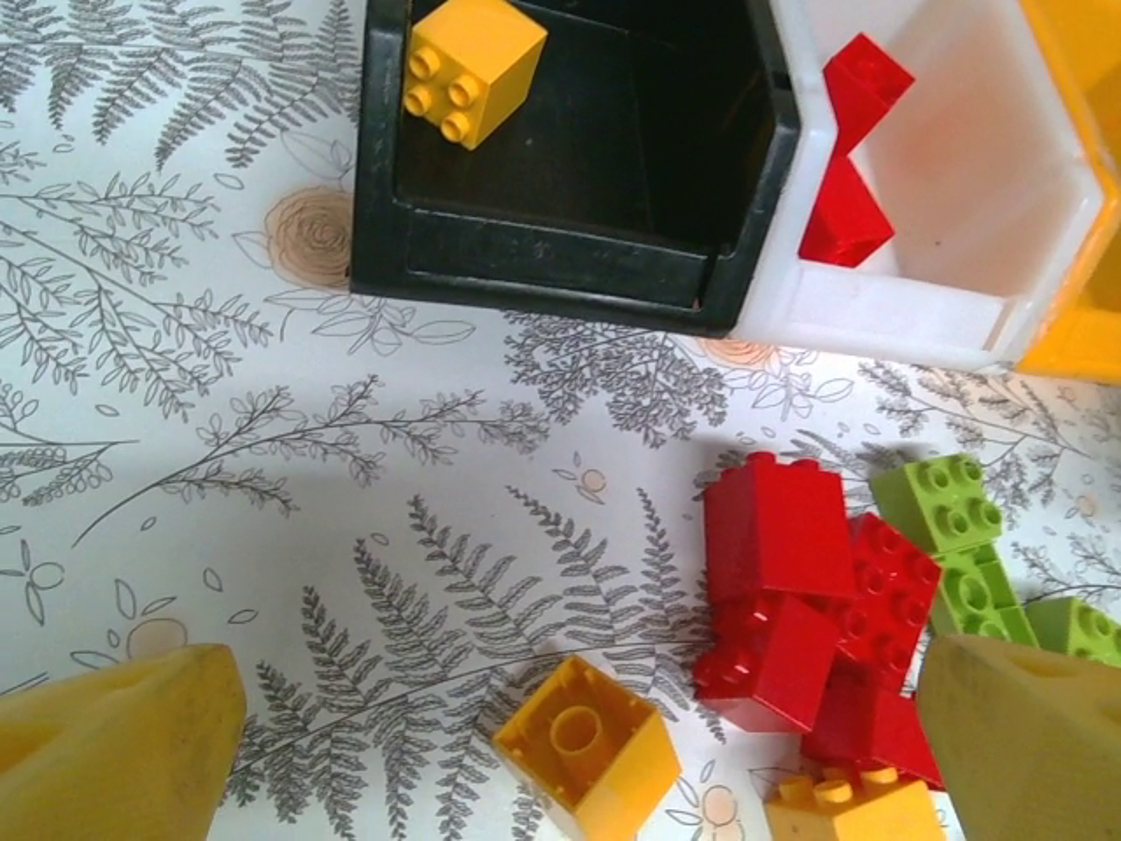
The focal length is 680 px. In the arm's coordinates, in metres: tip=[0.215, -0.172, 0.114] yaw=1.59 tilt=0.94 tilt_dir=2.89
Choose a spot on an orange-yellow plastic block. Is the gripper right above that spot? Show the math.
Orange-yellow plastic block: at (589, 745)
Spot straight below the gripper: (448, 704)
Error right in the image ≈ 0.030 m
Error up in the image ≈ -0.011 m
Image right, in the arm's axes = (cos(yaw), sin(yaw)) = (cos(1.59), sin(1.59)) = (-0.019, 1.000)
Image up, in the arm's axes = (-sin(yaw), cos(yaw)) = (-1.000, -0.019)
Move = error right × image right + error up × image up = 0.030 × (-0.019, 1.000) + (-0.011) × (-1.000, -0.019) = (0.010, 0.030) m
Target = tip + move = (0.215, -0.172) + (0.010, 0.030) = (0.225, -0.142) m
Distance to move = √(0.010² + 0.030²) = 0.032 m
Lined up (within 0.02 m)? 0.032 ≥ 0.02, so no
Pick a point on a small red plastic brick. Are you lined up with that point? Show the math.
Small red plastic brick: at (764, 673)
Spot straight below the gripper: (448, 704)
Error right in the image ≈ 0.077 m
Error up in the image ≈ 0.006 m
Image right, in the arm's axes = (cos(yaw), sin(yaw)) = (cos(1.59), sin(1.59)) = (-0.019, 1.000)
Image up, in the arm's axes = (-sin(yaw), cos(yaw)) = (-1.000, -0.019)
Move = error right × image right + error up × image up = 0.077 × (-0.019, 1.000) + 0.006 × (-1.000, -0.019) = (-0.007, 0.077) m
Target = tip + move = (0.215, -0.172) + (-0.007, 0.077) = (0.208, -0.095) m
Distance to move = √((-0.007)² + 0.077²) = 0.077 m
Lined up (within 0.02 m)? 0.077 ≥ 0.02, so no
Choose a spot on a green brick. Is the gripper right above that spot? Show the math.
Green brick: at (932, 500)
Spot straight below the gripper: (448, 704)
Error right in the image ≈ 0.159 m
Error up in the image ≈ 0.064 m
Image right, in the arm's axes = (cos(yaw), sin(yaw)) = (cos(1.59), sin(1.59)) = (-0.019, 1.000)
Image up, in the arm's axes = (-sin(yaw), cos(yaw)) = (-1.000, -0.019)
Move = error right × image right + error up × image up = 0.159 × (-0.019, 1.000) + 0.064 × (-1.000, -0.019) = (-0.067, 0.158) m
Target = tip + move = (0.215, -0.172) + (-0.067, 0.158) = (0.148, -0.014) m
Distance to move = √((-0.067)² + 0.158²) = 0.172 m
Lined up (within 0.02 m)? 0.172 ≥ 0.02, so no
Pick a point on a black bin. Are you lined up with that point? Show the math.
Black bin: at (617, 202)
Spot straight below the gripper: (448, 704)
Error right in the image ≈ 0.052 m
Error up in the image ≈ 0.179 m
Image right, in the arm's axes = (cos(yaw), sin(yaw)) = (cos(1.59), sin(1.59)) = (-0.019, 1.000)
Image up, in the arm's axes = (-sin(yaw), cos(yaw)) = (-1.000, -0.019)
Move = error right × image right + error up × image up = 0.052 × (-0.019, 1.000) + 0.179 × (-1.000, -0.019) = (-0.180, 0.049) m
Target = tip + move = (0.215, -0.172) + (-0.180, 0.049) = (0.035, -0.123) m
Distance to move = √((-0.180)² + 0.049²) = 0.187 m
Lined up (within 0.02 m)? 0.187 ≥ 0.02, so no
